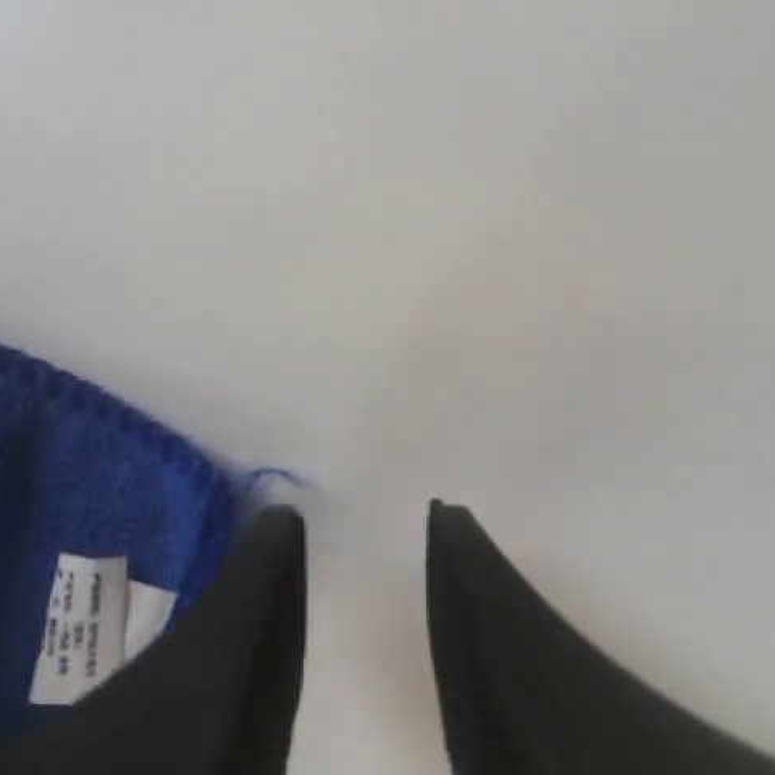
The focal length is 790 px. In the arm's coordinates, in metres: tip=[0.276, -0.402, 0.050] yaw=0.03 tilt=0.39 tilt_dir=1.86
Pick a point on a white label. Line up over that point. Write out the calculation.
White label: pixel (83, 645)
Spot straight below the gripper: (379, 522)
Gap right in the image ≈ -0.054 m
Gap up in the image ≈ -0.020 m
Image right, in the arm's axes = (cos(yaw), sin(yaw)) = (cos(0.03), sin(0.03)) = (1.000, 0.030)
Image up, in the arm's axes = (-sin(yaw), cos(yaw)) = (-0.030, 1.000)
Move = gap right * image right + gap up * image up = -0.054 * (1.000, 0.030) + (-0.020) * (-0.030, 1.000) = (-0.053, -0.022) m
Target = tip + move = (0.276, -0.402) + (-0.053, -0.022) = (0.223, -0.424) m
Length of the move = sqrt((-0.053)^2 + (-0.022)^2) = 0.057 m
Lined up already (within 0.02 m)? 0.057 >= 0.02, so no
